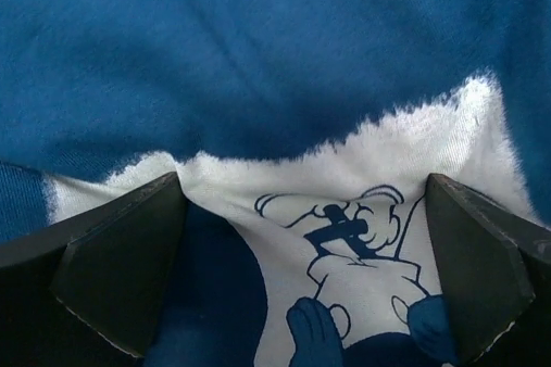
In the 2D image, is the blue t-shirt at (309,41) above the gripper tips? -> Yes.
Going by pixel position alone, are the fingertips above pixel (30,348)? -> Yes.
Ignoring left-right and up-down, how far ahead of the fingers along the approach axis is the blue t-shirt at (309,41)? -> It's 1.2 cm.
